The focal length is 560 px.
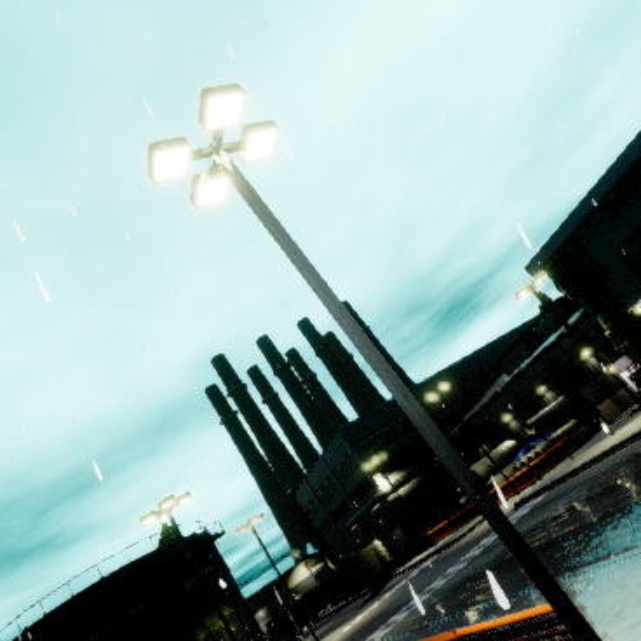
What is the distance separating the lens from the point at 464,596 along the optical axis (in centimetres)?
2098

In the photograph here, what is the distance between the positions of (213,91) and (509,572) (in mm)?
18223

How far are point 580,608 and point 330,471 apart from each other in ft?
191

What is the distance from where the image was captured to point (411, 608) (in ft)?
89.8

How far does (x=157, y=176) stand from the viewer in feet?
31.0

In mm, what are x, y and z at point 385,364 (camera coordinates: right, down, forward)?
(946, 636, 8056)

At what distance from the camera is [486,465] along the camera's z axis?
49.5 metres

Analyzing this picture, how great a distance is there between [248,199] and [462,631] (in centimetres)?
800

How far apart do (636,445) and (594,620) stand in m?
19.7

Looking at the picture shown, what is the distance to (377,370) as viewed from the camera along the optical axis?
8.06 metres

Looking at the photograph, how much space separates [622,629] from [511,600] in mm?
6642

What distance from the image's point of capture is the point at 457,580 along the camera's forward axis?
25.6m

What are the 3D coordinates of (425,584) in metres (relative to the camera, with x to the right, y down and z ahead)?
(6.13, 15.29, 32.54)

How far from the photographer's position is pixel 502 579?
1911 cm

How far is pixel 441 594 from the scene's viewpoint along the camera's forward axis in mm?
25051

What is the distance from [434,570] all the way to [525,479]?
11.3 meters

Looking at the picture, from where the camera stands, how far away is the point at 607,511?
58.0 ft

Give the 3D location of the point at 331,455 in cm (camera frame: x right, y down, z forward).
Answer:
(136, 1584, 6578)
